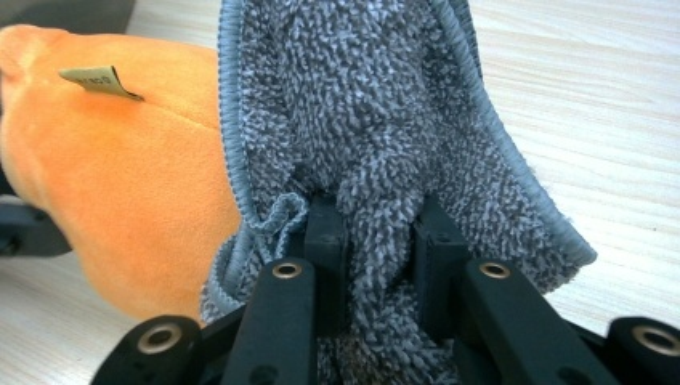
From the camera, how far is the point at (x=308, y=212)? (in cm) Reply in plain English.
=> The distance between the lens and the point at (x=308, y=212) is 8.9 cm.
From the camera, how far is the point at (x=119, y=286)? (in cm) Reply in plain English.
=> The distance between the lens and the point at (x=119, y=286) is 11.6 cm.
From the camera, how far is the point at (x=488, y=199)? (in cm) Reply in plain English.
=> The distance between the lens and the point at (x=488, y=199) is 9.3 cm.
From the camera, how far is the point at (x=191, y=225)? (in cm) Reply in plain English.
=> The distance between the lens and the point at (x=191, y=225) is 10.8 cm.
From the camera, how far is the point at (x=335, y=106)? (in cm) Reply in plain English.
=> The distance between the lens and the point at (x=335, y=106) is 8.4 cm.
From the camera, how far is the point at (x=448, y=21)? (in cm) Reply in plain English.
=> The distance between the lens and the point at (x=448, y=21) is 9.5 cm.
Say how far the point at (x=119, y=286) is from the point at (x=385, y=225). (in cm) Reply in plain English.
=> A string stretched from the point at (x=119, y=286) to the point at (x=385, y=225) would measure 9.5 cm.
